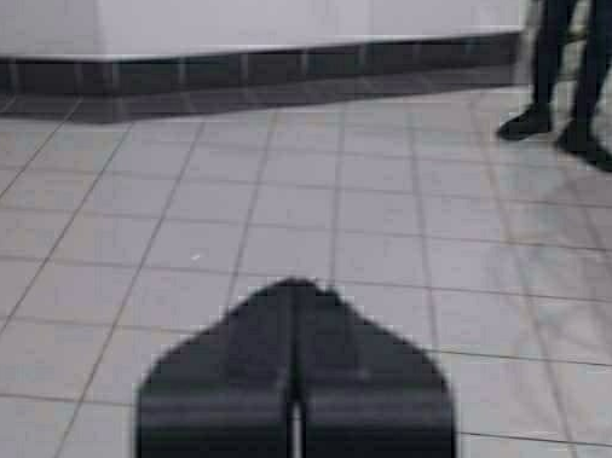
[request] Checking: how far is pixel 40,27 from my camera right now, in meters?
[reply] Pixel 40,27 sits 3.17 meters from the camera.
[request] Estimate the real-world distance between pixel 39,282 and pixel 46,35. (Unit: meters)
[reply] Measured in 3D, the distance from pixel 39,282 to pixel 46,35 is 1.33 meters.
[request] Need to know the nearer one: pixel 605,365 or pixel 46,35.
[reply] Of pixel 605,365 and pixel 46,35, nearest the camera position is pixel 605,365.
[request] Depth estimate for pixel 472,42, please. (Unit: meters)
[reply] From the viewpoint of this photo, pixel 472,42 is 3.69 meters away.
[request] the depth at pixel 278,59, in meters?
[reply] From the viewpoint of this photo, pixel 278,59 is 3.43 meters away.
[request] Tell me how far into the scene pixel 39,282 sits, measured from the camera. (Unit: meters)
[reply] The scene depth at pixel 39,282 is 2.24 meters.
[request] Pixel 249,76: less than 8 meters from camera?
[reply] Yes.
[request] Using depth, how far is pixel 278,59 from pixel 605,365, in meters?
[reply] Pixel 278,59 and pixel 605,365 sit about 1.98 meters from each other.
